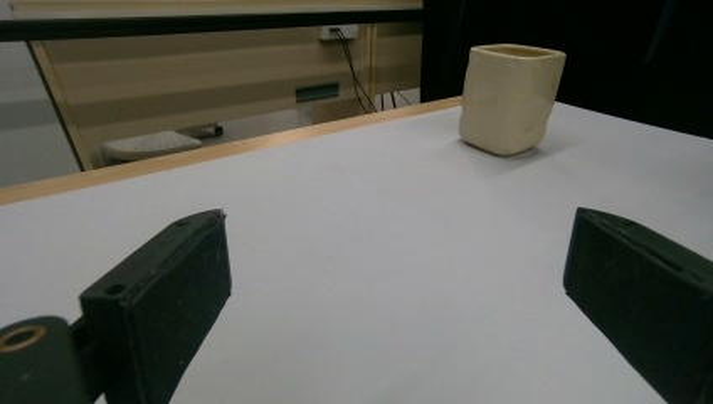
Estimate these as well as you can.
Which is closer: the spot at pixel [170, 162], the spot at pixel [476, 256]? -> the spot at pixel [476, 256]
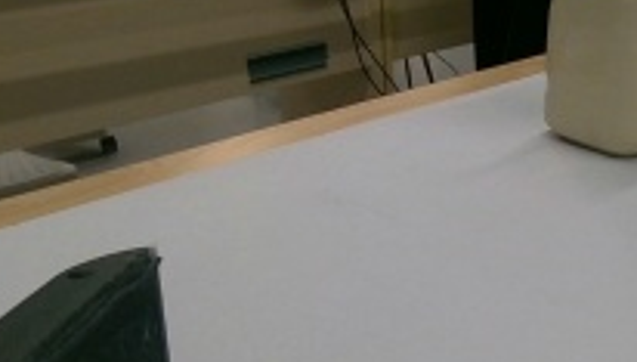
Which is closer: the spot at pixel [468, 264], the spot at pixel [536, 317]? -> the spot at pixel [536, 317]
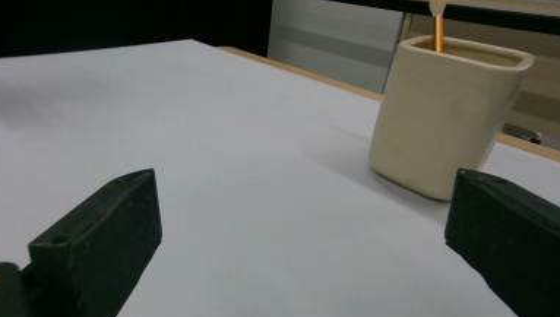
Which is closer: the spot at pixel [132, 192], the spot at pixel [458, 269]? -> the spot at pixel [132, 192]
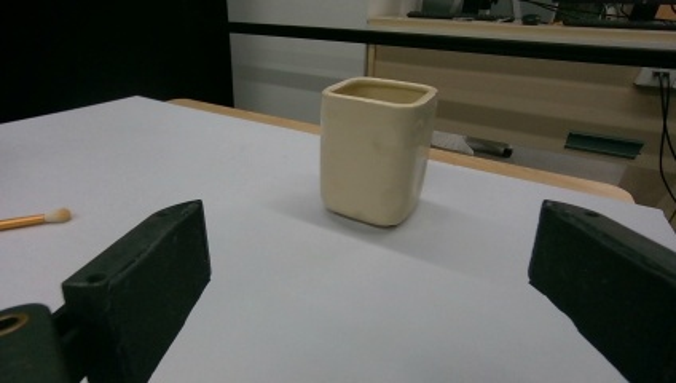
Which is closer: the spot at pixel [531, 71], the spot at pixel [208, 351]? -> the spot at pixel [208, 351]
